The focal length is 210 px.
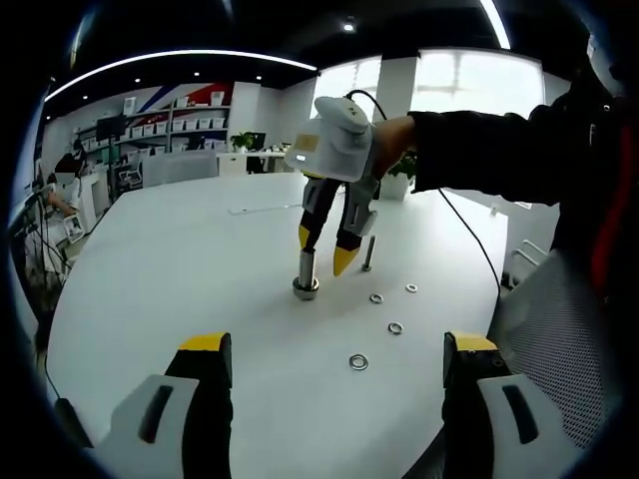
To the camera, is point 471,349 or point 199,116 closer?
point 471,349

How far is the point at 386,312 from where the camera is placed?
25.9 centimetres

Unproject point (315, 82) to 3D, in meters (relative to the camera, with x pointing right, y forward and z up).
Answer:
(-0.325, 3.289, 3.214)

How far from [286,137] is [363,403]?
4.984 meters

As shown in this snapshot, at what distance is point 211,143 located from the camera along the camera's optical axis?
11.966 feet

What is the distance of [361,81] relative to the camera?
2551 millimetres

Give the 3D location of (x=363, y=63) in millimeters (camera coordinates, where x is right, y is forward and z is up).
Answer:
(516, 2410, 2869)

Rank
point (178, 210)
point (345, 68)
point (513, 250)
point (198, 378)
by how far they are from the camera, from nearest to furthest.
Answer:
point (198, 378) → point (178, 210) → point (513, 250) → point (345, 68)

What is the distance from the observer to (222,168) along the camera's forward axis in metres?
2.121

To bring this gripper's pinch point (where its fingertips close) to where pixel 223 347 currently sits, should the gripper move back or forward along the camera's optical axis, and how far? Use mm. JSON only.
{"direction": "back", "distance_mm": 37}

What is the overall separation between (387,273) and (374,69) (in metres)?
3.361

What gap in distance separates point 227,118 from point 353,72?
2.861 metres

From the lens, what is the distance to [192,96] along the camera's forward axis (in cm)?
289.3

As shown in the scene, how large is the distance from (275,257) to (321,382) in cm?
22.5

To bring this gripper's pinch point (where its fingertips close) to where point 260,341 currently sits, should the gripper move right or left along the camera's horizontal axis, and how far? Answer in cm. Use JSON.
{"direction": "left", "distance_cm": 7.7}

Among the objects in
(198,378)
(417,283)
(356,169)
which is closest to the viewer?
(198,378)

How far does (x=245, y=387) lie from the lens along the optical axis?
142 mm

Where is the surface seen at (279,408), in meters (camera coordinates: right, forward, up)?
(-0.043, 0.131, -0.135)

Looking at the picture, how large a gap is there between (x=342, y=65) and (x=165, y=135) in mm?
3697

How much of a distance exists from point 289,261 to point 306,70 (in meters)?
4.794

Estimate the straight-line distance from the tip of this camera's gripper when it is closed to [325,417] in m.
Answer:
0.085

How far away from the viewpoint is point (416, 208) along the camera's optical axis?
2.731 ft

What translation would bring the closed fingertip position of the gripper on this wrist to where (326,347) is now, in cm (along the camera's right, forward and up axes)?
(-0.8, 8.5, -4.9)

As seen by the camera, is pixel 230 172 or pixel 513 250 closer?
pixel 513 250

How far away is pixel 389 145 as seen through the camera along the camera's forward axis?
20.6 cm

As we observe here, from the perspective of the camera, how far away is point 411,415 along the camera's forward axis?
13.2cm

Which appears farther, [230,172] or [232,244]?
[230,172]
